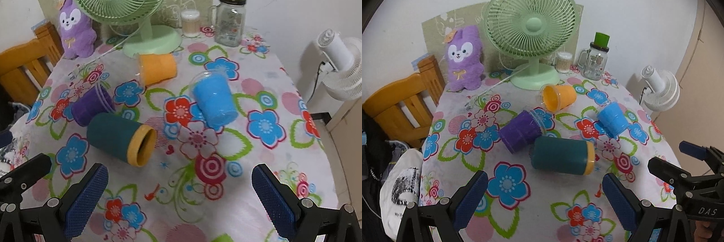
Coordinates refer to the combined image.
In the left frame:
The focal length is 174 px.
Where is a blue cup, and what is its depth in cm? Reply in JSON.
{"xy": [214, 100], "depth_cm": 27.2}
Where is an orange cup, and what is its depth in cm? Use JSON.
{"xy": [157, 68], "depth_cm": 33.8}
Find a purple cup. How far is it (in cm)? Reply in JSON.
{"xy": [90, 105], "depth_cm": 28.3}
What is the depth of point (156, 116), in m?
0.326
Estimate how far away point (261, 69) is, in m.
0.387
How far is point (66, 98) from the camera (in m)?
0.380
